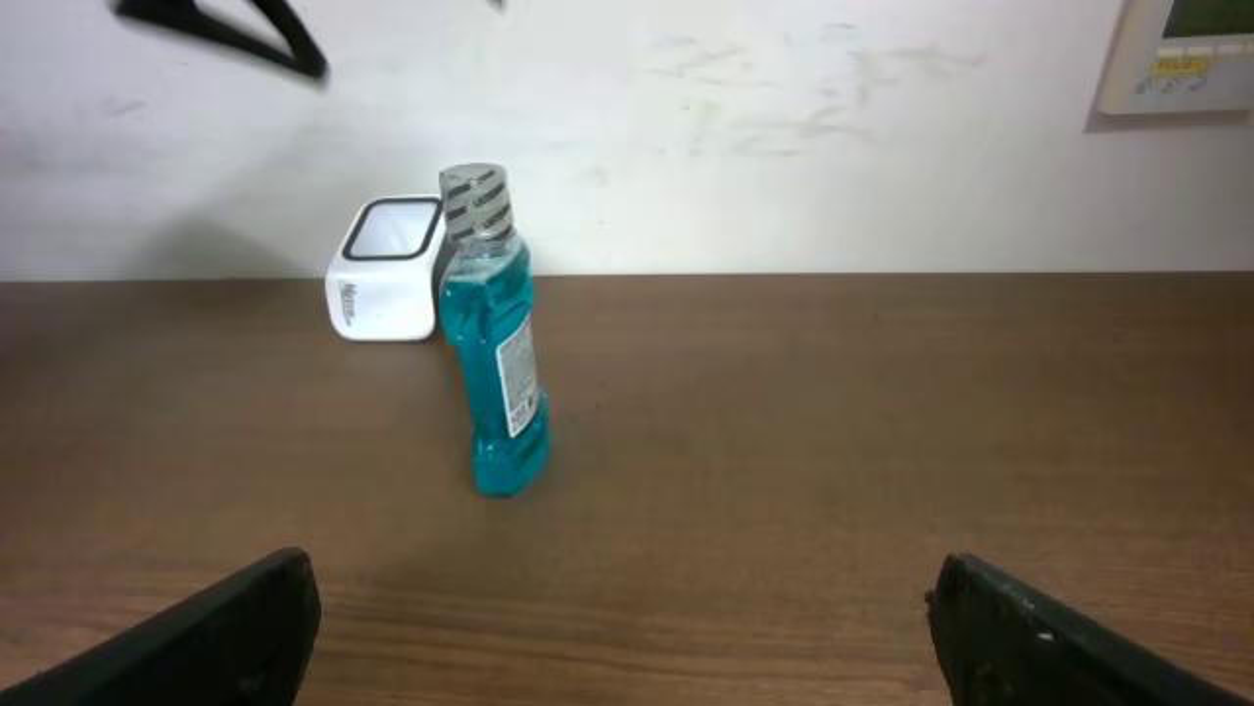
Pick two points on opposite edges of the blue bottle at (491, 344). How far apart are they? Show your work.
Actual span ≈ 17.6 cm
Opposite edges: (470, 166), (510, 495)
Span in pixels = √((510 - 470)² + (495 - 166)²) = 331 px
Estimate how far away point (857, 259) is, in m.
0.613
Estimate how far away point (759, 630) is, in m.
0.277
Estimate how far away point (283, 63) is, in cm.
27.5
